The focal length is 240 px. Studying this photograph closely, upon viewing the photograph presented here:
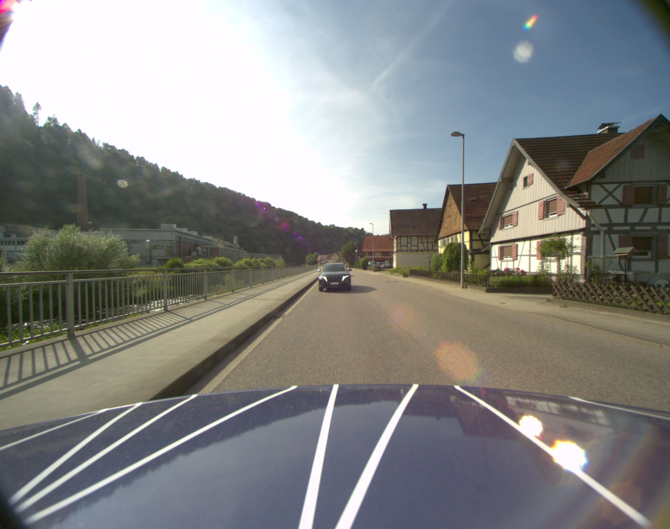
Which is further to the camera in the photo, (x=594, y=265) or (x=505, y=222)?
(x=505, y=222)

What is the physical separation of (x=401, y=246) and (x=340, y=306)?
99.6ft

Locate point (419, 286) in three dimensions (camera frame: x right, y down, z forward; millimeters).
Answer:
(5250, 1227, 14756)

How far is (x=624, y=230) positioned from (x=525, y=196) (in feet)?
18.3

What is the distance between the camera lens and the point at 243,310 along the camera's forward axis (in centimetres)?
775

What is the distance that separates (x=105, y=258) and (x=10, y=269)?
7.71 m

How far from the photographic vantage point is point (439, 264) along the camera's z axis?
76.2 ft

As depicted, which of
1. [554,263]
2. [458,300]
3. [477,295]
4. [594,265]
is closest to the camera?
[458,300]

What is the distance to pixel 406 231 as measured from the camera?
37.2 meters

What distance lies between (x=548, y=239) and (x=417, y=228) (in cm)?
2366

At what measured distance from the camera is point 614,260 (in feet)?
38.0

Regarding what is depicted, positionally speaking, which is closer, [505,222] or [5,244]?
[505,222]

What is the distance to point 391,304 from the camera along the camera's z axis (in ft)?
30.7

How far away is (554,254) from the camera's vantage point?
11.3 meters

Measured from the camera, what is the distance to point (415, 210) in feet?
132

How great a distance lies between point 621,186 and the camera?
1146 centimetres

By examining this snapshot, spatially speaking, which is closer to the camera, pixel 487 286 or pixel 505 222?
pixel 487 286

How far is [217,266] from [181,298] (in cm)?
6610

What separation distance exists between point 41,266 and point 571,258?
4935 cm

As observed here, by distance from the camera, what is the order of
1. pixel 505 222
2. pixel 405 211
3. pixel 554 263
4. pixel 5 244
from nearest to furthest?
pixel 554 263, pixel 505 222, pixel 405 211, pixel 5 244

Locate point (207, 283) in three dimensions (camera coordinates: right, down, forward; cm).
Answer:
(-495, 63, 903)

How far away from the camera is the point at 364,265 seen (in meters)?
53.6

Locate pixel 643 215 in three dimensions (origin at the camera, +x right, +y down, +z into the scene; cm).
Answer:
(1488, -249, 1139)
